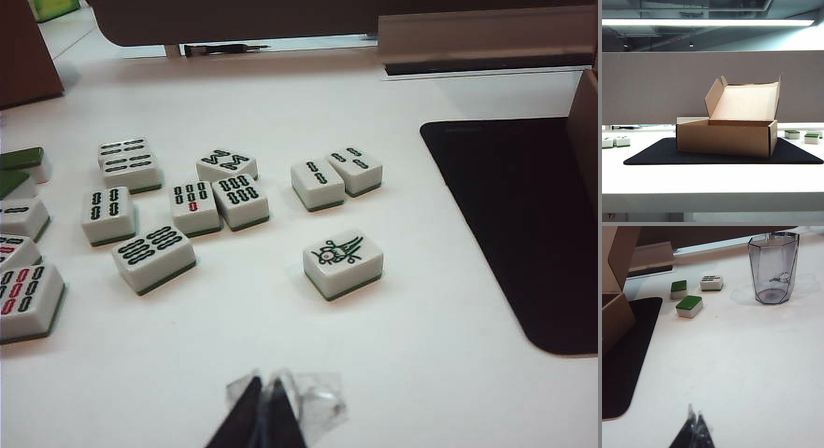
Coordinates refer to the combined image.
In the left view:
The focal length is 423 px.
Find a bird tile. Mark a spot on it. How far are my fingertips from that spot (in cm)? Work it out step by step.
Where the fingertips would meet: pixel (265, 394), depth ~ 9.5 cm
Bird tile: pixel (344, 265), depth ~ 26.0 cm
Forward = object depth - fingertip depth = 26.0 - 9.5 = 16.5 cm
Right of the fingertips ~ 3.2 cm
Down from the fingertips ~ -1.3 cm
Total distance = sqrt(forward**2 + right**2 + down**2) = sqrt(16.5**2 + 3.2**2 + (-1.3)**2) = 16.9 cm
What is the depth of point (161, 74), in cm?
61.6
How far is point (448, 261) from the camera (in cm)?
29.1
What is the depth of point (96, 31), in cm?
85.0
